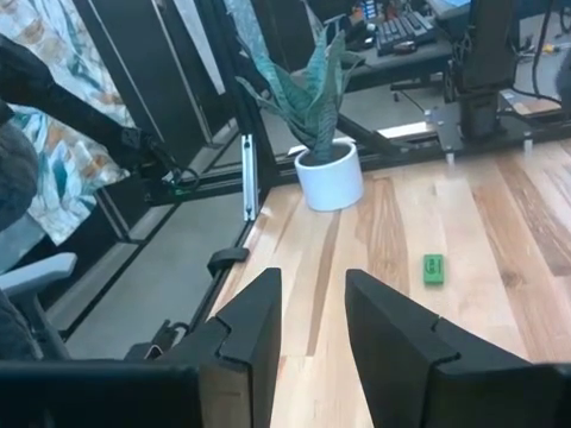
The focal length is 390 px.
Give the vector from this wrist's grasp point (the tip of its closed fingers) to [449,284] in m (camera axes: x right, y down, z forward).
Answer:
(0.158, 0.053, 0.287)

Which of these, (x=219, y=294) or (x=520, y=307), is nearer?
(x=520, y=307)

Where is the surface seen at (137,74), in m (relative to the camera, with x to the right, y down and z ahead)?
(-1.151, -1.085, 2.975)

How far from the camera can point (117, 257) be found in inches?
98.47

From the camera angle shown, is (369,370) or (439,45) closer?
(369,370)

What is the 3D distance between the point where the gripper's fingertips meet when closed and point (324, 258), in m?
0.39

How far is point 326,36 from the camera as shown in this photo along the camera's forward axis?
1.644 feet

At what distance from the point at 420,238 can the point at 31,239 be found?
206.6 centimetres

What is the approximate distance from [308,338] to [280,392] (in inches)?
2.49

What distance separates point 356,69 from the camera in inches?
41.69

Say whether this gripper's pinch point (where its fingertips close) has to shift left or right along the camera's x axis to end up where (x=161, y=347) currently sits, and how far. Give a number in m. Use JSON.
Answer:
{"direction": "left", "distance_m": 0.135}

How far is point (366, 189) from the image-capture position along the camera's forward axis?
2.008 ft

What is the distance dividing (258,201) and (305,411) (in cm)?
40.2

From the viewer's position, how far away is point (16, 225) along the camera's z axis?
1.86 metres

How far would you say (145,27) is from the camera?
3.15m

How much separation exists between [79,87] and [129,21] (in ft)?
2.95

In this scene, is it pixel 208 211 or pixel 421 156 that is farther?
pixel 208 211

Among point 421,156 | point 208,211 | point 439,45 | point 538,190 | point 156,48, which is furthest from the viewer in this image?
point 156,48

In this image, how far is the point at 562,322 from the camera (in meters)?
0.33

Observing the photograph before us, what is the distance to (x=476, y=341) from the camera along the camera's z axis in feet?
0.22

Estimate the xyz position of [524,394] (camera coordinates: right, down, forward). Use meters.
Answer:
(0.025, 0.019, 0.041)

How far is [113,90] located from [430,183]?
2702 millimetres

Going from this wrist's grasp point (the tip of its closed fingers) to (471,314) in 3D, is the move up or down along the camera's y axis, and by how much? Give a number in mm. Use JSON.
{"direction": "down", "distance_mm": 73}

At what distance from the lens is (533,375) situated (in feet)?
0.13

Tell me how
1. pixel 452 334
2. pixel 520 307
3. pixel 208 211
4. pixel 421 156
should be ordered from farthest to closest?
pixel 208 211 > pixel 421 156 > pixel 520 307 > pixel 452 334

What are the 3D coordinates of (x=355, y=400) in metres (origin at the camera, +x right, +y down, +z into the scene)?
(0.057, 0.154, 0.318)

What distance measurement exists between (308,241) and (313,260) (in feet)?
0.15
